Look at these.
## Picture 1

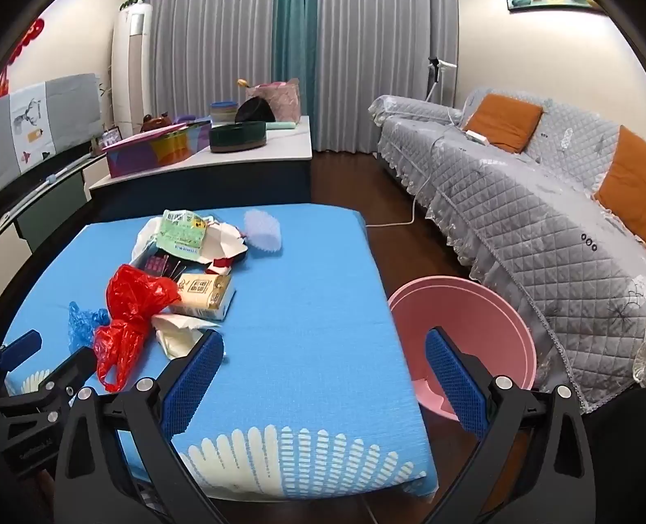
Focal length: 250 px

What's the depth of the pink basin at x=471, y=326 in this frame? approximately 38.2 cm
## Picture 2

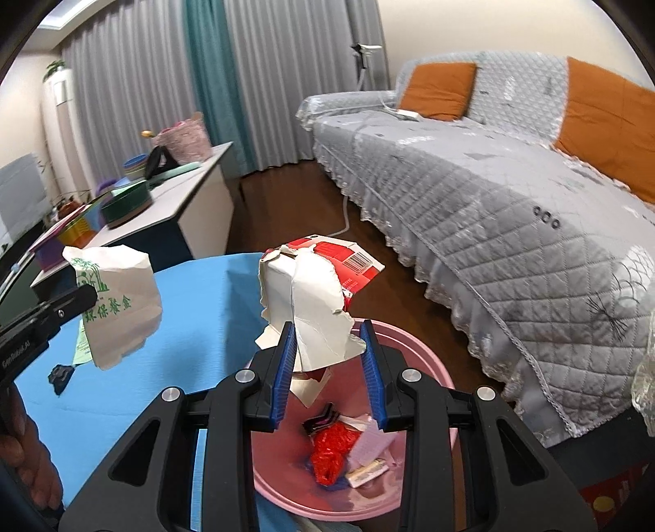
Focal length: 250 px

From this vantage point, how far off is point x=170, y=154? approximately 67.8 cm
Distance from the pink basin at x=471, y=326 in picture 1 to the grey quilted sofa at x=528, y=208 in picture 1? approximately 34.5 cm
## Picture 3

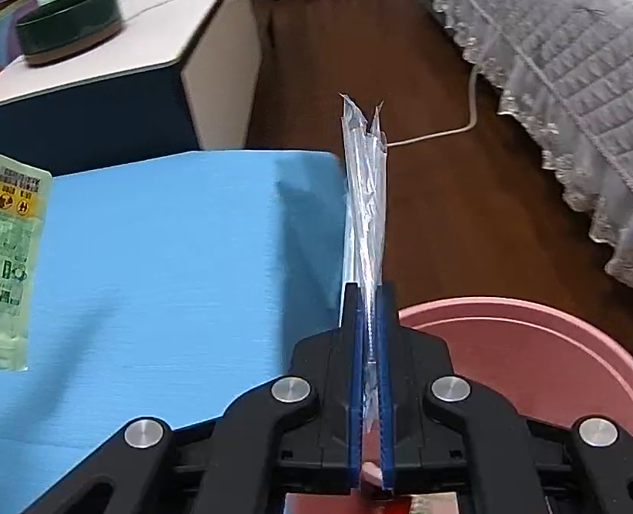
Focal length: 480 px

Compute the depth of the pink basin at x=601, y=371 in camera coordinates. approximately 28.6 cm
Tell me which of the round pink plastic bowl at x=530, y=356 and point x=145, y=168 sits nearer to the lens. the round pink plastic bowl at x=530, y=356
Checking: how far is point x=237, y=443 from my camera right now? approximately 7.1 cm
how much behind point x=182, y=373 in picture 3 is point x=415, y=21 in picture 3 approximately 127.9 cm
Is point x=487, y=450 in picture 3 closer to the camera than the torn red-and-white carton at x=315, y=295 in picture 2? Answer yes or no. yes
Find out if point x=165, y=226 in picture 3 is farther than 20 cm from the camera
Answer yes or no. yes
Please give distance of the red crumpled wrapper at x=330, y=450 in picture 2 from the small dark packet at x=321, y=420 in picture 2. approximately 6.3 cm
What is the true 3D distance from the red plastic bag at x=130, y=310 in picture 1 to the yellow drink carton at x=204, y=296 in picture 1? approximately 8.7 cm
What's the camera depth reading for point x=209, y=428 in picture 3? approximately 8.0 cm
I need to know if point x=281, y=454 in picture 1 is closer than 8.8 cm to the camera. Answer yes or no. no
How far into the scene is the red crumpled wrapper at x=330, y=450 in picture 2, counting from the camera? approximately 35.4 cm
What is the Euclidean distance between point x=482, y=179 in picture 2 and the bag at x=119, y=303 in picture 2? approximately 50.7 cm
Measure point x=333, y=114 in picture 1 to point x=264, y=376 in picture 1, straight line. approximately 227.4 cm
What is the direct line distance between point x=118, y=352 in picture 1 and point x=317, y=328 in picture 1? approximately 21.7 cm
